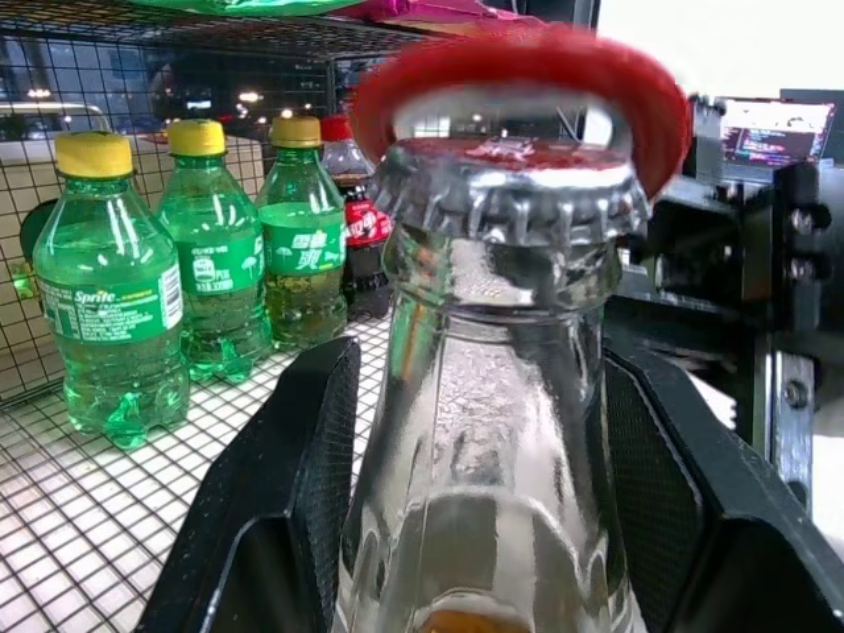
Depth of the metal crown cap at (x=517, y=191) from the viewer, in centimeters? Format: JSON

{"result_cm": 6.1}

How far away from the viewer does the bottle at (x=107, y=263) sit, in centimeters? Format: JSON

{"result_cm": 24.7}

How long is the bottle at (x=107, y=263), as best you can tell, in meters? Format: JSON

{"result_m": 0.161}

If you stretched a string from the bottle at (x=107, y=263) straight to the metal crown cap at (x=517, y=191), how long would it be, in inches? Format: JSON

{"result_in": 9.7}

